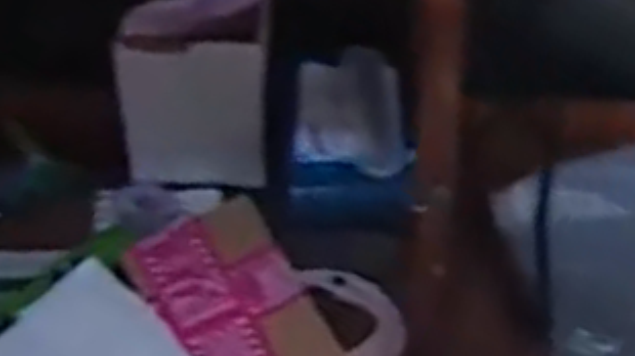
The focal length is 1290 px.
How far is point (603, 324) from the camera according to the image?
2.532 ft

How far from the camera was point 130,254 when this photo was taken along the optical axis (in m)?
0.81

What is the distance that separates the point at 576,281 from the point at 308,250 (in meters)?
0.17

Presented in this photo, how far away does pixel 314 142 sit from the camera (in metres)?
0.83

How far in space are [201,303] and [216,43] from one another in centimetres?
18.4

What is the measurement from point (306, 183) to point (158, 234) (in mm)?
104

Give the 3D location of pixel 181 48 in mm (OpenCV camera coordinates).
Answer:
(-89, -85, 861)

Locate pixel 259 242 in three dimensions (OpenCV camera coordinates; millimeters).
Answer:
(-36, 41, 816)

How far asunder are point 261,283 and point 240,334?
0.128 ft

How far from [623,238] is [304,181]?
207mm

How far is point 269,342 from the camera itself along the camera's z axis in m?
0.76

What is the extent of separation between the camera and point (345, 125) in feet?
2.79

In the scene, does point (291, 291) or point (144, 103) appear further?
point (144, 103)

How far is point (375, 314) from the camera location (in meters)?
0.79

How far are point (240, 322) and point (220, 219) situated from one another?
87 mm

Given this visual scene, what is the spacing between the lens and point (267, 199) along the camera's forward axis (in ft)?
2.74

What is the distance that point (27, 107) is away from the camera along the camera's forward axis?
1159mm

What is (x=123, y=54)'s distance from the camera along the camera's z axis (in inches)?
33.51

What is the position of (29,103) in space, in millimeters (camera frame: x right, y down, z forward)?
(-250, -65, 1158)
